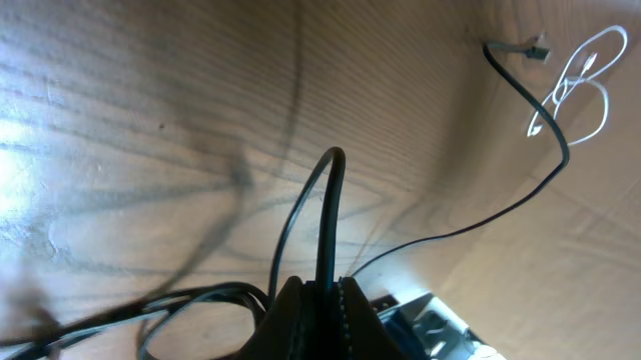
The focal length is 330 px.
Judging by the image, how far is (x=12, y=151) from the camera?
0.114 meters

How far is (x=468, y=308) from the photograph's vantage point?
2.835ft

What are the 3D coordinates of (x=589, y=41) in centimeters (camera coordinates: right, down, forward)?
(38.9, -20.3, 47.0)

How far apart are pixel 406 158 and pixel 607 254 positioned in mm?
688

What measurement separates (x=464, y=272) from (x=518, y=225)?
0.611ft

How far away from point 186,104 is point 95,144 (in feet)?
0.129

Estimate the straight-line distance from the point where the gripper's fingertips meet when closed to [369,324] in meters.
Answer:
0.031

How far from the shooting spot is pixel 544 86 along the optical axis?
0.465 metres

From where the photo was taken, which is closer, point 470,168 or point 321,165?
point 321,165

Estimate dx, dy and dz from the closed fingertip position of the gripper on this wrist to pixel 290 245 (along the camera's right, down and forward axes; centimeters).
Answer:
(-2.6, 2.1, 17.8)

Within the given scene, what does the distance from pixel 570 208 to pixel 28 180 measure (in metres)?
0.928

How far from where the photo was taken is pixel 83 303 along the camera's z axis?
0.172 m

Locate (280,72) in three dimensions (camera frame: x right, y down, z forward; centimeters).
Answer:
(-2.1, -5.5, 16.6)

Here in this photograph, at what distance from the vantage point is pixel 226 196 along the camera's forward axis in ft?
0.632

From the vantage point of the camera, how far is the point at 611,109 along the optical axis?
0.715m

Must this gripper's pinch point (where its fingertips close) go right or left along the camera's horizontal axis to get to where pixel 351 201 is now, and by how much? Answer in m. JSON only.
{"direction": "right", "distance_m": 0.026}

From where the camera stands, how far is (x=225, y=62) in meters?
0.144

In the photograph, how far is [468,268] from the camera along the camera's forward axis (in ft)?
2.858

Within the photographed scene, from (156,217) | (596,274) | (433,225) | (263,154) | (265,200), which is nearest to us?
(156,217)

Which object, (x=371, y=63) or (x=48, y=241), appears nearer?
(x=48, y=241)

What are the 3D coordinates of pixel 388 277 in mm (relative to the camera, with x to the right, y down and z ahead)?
(105, 157, 525)

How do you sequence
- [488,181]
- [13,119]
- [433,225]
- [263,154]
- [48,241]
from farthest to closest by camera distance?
[488,181] > [433,225] > [263,154] > [48,241] > [13,119]

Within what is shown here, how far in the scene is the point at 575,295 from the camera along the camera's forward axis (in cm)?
73.0

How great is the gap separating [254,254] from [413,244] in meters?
0.325

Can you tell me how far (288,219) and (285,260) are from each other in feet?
0.181

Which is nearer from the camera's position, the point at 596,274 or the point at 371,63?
the point at 371,63

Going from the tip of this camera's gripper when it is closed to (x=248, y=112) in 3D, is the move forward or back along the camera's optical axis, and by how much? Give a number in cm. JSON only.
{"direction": "forward", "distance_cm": 7.3}
